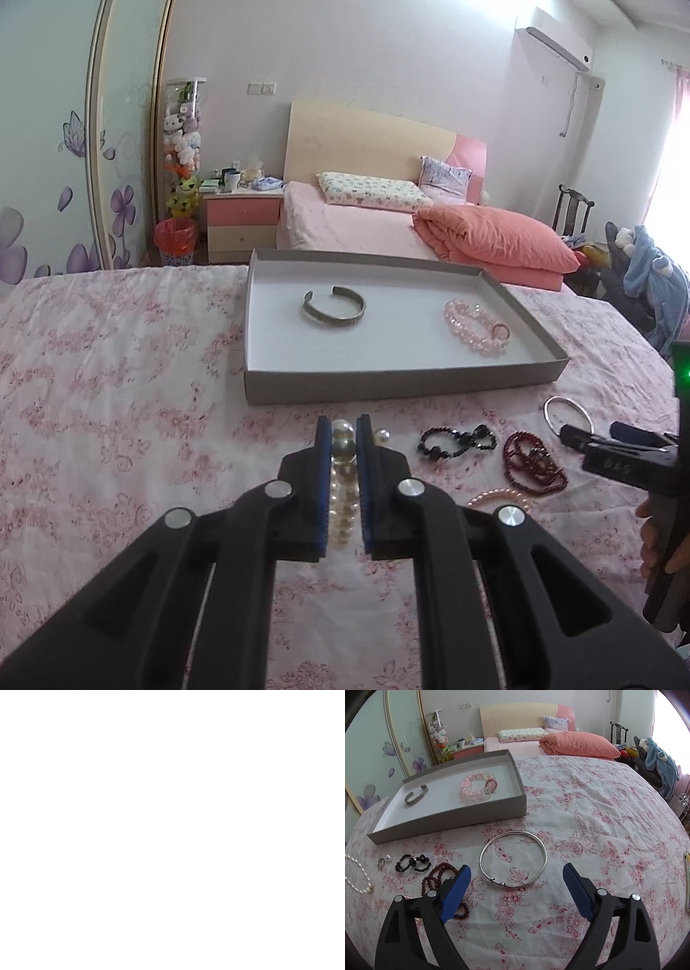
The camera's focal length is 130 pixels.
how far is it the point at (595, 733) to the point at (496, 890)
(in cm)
Close to 298.9 centimeters.
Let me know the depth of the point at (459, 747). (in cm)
Close to 147.9 centimeters.
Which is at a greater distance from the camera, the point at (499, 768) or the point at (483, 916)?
I think the point at (499, 768).
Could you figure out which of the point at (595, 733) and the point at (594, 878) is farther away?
I think the point at (595, 733).
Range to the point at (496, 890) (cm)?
Its depth is about 11.9 centimeters.
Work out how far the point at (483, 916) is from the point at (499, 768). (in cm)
Roughly 27.8 centimeters.
